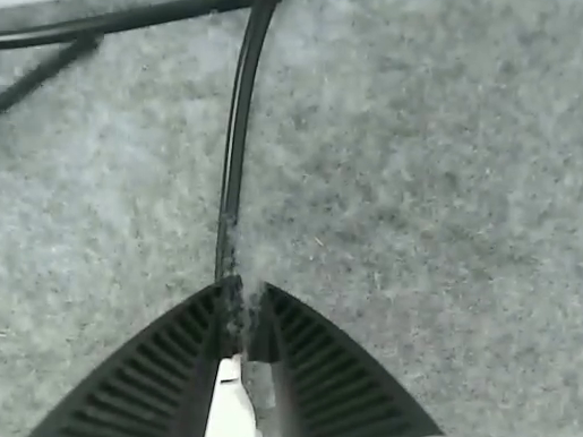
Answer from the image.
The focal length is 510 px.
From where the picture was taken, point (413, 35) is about 14.0 cm away.
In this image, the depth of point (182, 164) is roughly 14.3 cm.
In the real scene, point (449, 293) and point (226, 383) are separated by 7.0 cm, point to point.
